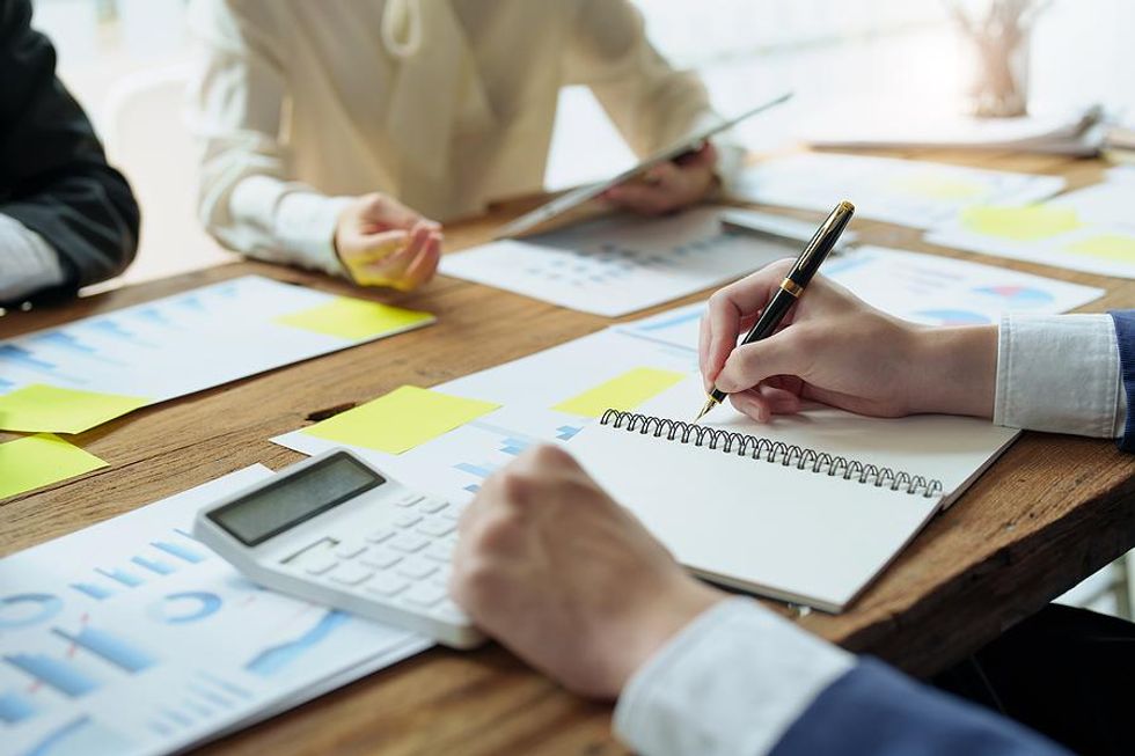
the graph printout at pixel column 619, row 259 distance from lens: 121.6 cm
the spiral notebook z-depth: 82.2 cm
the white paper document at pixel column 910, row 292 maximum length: 28.3 cm
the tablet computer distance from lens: 121.3 cm
